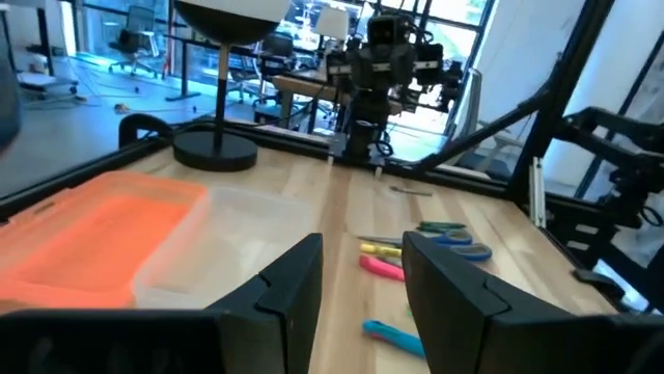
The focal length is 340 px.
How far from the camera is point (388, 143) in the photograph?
749 mm

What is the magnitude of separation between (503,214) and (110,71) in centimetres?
554.8

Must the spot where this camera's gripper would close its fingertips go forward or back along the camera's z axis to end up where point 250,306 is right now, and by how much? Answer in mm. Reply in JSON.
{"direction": "back", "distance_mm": 49}

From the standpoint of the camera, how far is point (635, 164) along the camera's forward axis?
2.242 ft

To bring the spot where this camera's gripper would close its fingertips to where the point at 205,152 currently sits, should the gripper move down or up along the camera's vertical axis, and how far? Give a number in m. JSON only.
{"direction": "up", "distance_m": 0.088}

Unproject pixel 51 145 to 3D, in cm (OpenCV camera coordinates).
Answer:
(-219.7, -35.3, 258.2)

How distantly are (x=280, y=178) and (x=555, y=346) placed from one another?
590mm

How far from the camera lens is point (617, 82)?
2.486 meters

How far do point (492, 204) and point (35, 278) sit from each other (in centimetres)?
73.6

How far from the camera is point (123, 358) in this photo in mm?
36

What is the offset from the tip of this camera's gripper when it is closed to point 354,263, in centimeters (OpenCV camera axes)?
(1.5, 7.0, 30.8)

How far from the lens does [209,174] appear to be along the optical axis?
0.576m

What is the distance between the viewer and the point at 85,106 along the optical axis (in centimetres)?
362.1

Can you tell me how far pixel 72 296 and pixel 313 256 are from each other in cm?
27.3

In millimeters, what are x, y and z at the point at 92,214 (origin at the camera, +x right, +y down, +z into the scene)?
(-287, 28, 396)

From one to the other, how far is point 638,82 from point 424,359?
3031mm

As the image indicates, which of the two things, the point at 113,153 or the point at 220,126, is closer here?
the point at 113,153

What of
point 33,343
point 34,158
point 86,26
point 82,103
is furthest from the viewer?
point 86,26

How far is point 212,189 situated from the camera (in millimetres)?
443

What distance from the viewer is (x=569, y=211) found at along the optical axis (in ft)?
2.478

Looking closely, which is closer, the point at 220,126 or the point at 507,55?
the point at 220,126

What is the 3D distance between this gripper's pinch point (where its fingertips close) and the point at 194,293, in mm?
266

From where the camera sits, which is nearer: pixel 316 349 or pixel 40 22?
pixel 316 349

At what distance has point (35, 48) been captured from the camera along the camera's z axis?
12.531ft

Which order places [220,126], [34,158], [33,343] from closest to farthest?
[33,343]
[220,126]
[34,158]

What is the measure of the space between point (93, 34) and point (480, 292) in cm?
583.0

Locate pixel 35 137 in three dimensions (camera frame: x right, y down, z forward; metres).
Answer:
(-2.396, -0.431, 2.669)
